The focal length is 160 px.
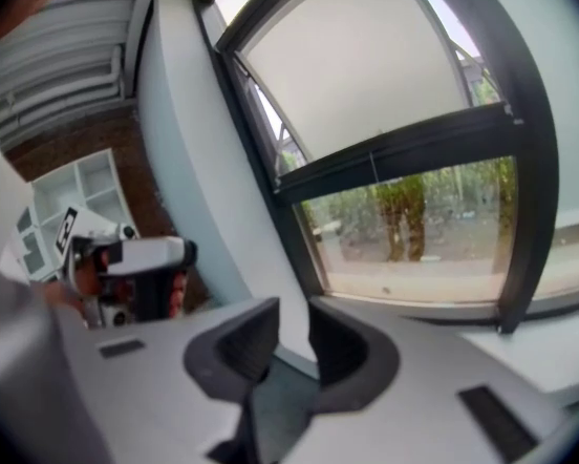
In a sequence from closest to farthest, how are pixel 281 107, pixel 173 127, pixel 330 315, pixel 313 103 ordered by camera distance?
pixel 330 315, pixel 173 127, pixel 313 103, pixel 281 107

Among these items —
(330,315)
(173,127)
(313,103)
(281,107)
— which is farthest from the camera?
(281,107)

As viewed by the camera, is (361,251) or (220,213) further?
(361,251)

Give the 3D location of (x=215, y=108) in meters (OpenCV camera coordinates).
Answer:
(-0.318, -0.522, 0.524)

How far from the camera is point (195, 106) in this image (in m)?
0.462

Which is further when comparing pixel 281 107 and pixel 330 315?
pixel 281 107

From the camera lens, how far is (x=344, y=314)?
91 millimetres

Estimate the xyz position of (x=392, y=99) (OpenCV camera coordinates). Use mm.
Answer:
(417, -524, 440)

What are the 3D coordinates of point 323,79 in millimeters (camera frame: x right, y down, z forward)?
(149, -657, 502)

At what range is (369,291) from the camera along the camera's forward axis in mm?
789

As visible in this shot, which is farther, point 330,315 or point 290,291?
point 290,291

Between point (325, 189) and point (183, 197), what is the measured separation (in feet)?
2.194

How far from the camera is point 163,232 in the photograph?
4.140 ft

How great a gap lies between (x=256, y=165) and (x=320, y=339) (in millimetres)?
663

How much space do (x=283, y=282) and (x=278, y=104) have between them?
90.4 centimetres

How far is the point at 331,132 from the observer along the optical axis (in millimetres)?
676

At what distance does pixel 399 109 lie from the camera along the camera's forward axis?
17.99 inches

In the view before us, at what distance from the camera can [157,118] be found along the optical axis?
1.766ft

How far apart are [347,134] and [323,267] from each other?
2.391 ft

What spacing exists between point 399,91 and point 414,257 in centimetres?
71.2

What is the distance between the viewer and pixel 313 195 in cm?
57.3

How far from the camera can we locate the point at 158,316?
124 millimetres

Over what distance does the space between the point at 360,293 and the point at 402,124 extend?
0.852 metres
